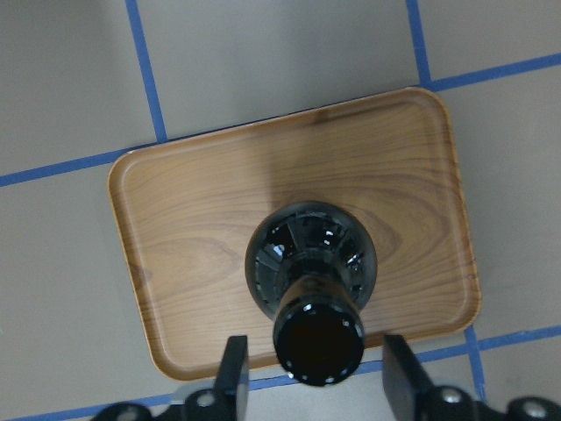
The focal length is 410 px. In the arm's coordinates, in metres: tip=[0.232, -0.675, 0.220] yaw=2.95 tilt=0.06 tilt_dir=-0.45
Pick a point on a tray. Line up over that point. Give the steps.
Tray: at (374, 157)
Where the gripper would land: (310, 253)
Gap right in the picture: about 0.056 m
Gap up in the picture: about 0.087 m
Picture right, in the arm's axes = (cos(yaw), sin(yaw)) = (cos(2.95), sin(2.95)) = (-0.982, 0.190)
Picture up, in the arm's axes = (-sin(yaw), cos(yaw)) = (-0.190, -0.982)
Move = gap right * picture right + gap up * picture up = 0.056 * (-0.982, 0.190) + 0.087 * (-0.190, -0.982) = (-0.072, -0.075) m
Goal = tip + move = (0.232, -0.675) + (-0.072, -0.075) = (0.160, -0.750) m
Distance to move = sqrt((-0.072)^2 + (-0.075)^2) = 0.104 m
Lined up before the move (within 0.02 m)? 0.104 >= 0.02, so no
